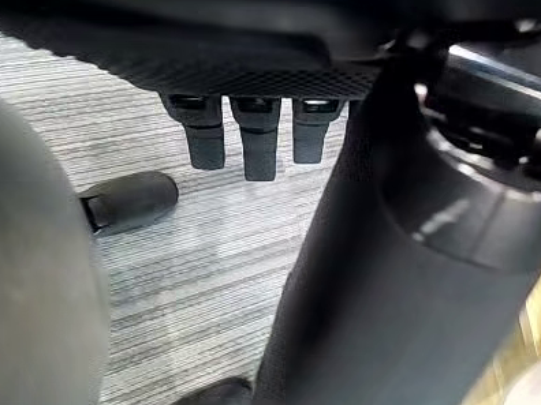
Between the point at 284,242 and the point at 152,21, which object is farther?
the point at 284,242

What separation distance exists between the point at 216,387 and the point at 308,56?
61.6cm

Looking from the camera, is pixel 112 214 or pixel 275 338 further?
pixel 112 214

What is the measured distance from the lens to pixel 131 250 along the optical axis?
22.40 inches

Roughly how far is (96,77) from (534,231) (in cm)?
56.9

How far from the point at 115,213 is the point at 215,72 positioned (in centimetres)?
48.0

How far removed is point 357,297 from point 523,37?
0.043 meters

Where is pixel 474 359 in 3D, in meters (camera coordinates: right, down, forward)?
(0.031, 0.024, 0.062)

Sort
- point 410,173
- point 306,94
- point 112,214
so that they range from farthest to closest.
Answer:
point 112,214
point 306,94
point 410,173

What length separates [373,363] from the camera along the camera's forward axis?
2.56 inches

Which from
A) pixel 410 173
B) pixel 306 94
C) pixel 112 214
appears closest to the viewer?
pixel 410 173

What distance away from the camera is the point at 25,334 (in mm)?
108

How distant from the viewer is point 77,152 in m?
0.541

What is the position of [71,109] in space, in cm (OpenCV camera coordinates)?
(-24.6, -11.7, 53.5)

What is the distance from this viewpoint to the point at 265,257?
0.614 m

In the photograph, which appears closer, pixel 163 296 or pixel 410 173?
pixel 410 173

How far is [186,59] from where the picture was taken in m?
0.066

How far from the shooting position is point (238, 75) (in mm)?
74

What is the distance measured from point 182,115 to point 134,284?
0.502m

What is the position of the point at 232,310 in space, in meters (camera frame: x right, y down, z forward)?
(-0.052, 0.153, 0.610)

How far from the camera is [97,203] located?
1.675 feet

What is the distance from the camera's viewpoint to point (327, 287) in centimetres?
6.6
